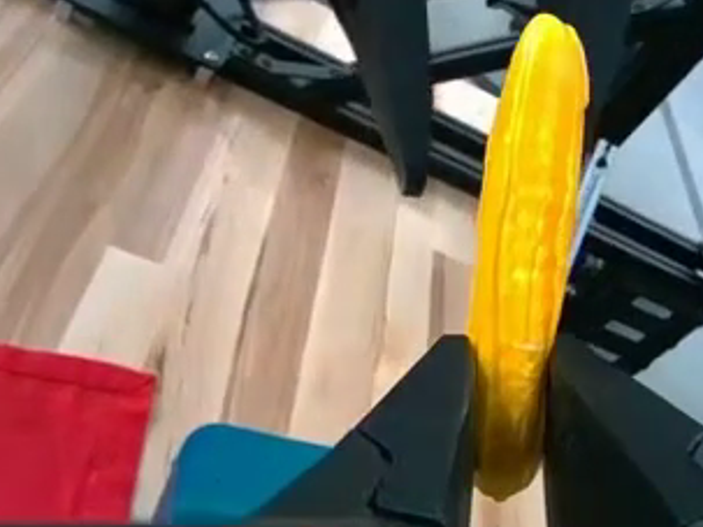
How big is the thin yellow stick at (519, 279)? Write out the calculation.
True size ≈ 6.8 cm
Edge pixels: (492, 497), (552, 16)
Size in pixels = sqrt((552 - 492)^2 + (497 - 16)^2) = 485 px
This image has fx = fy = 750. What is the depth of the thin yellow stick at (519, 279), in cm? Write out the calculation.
Depth = focal length * true size / size in pixels = 750 * 6.8 / 485 = 10.5 cm
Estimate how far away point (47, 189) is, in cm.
45.4
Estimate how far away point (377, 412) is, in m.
0.079
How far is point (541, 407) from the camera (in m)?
0.102
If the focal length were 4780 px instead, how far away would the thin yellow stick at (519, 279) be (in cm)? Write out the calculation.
Depth = focal length * true size / size in pixels = 4780 * 6.8 / 485 = 67.0 cm
